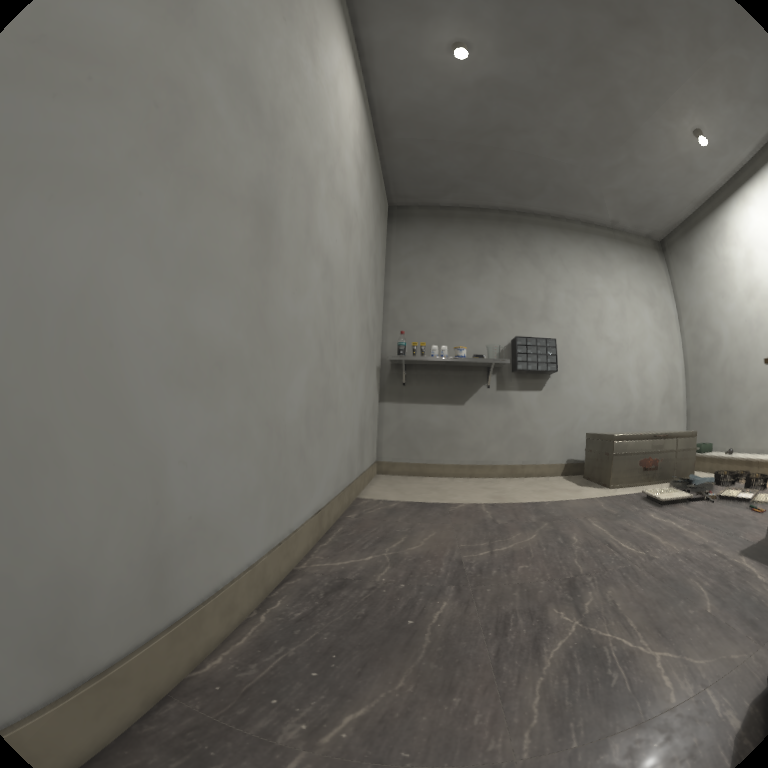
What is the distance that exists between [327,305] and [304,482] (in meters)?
0.682

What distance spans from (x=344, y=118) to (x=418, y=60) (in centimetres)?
89.3

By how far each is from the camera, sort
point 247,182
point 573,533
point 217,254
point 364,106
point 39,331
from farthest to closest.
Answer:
point 364,106 → point 573,533 → point 247,182 → point 217,254 → point 39,331

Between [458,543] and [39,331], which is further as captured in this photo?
[458,543]

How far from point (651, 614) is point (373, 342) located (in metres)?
2.300

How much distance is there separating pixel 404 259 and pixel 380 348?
94.4cm

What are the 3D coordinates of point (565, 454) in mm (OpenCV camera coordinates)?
(1685, 655, 2527)

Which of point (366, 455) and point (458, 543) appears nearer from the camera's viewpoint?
point (458, 543)

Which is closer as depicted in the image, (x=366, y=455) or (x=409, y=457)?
(x=366, y=455)

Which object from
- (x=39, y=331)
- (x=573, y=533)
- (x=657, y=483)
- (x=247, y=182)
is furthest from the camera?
(x=657, y=483)

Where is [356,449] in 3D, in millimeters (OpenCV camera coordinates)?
(-167, 399, 1876)

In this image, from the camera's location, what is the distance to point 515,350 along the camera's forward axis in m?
2.563

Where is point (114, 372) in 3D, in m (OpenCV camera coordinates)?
(-0.346, -0.015, 0.298)

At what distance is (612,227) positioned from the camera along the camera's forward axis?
268.5 cm

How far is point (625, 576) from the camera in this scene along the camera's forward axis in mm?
650

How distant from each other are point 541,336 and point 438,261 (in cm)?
122.8

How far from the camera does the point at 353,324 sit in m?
1.692

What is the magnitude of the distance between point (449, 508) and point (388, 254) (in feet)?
7.878

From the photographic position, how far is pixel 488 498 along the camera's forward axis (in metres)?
1.860

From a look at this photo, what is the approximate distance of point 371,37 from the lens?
3.543ft

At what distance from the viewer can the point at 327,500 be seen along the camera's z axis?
1275 millimetres

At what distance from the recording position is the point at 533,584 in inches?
29.03

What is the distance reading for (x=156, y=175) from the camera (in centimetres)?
30.4
